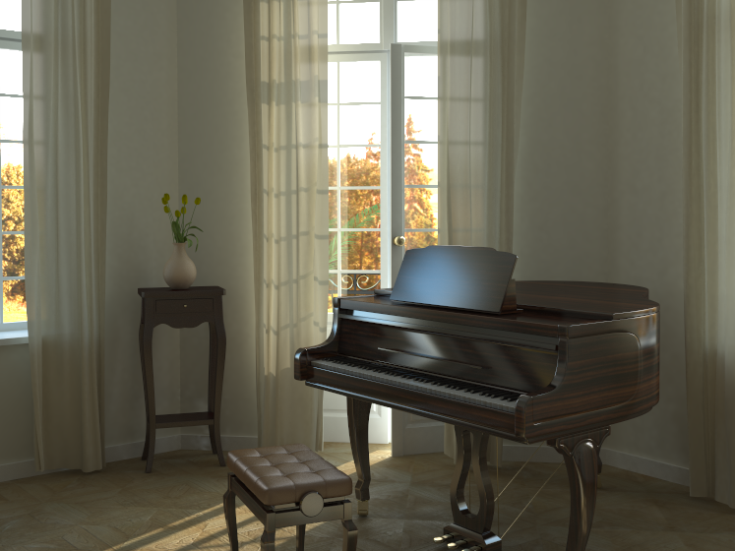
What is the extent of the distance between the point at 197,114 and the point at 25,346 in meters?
1.86

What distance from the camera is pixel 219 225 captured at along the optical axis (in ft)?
19.0

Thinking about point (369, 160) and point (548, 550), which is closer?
point (548, 550)

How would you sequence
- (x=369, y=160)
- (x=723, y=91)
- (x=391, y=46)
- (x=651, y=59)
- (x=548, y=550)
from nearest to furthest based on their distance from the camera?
(x=548, y=550), (x=723, y=91), (x=651, y=59), (x=391, y=46), (x=369, y=160)

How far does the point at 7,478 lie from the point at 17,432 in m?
0.27

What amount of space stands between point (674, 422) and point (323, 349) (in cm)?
224

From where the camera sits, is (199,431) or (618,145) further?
(199,431)

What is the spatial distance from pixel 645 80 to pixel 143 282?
3.41m

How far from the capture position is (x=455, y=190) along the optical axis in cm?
539

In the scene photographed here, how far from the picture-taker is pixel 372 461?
5.66 metres

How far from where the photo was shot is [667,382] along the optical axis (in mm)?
5300

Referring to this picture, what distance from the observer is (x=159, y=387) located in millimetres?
5817

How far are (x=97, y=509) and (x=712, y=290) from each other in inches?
140

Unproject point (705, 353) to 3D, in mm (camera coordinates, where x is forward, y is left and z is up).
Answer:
(4953, -1872, -430)

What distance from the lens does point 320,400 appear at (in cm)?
561

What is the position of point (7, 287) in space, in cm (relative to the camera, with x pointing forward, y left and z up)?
(545, 228, -8)

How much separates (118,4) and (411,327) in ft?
9.90

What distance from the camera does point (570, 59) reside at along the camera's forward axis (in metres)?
5.50

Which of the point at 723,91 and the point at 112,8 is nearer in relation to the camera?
the point at 723,91

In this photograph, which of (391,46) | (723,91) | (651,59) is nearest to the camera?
(723,91)

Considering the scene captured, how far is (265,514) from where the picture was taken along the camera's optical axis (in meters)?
3.35

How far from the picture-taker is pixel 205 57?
5739 mm

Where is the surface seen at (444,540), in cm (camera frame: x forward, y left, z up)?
(423, -36, -126)
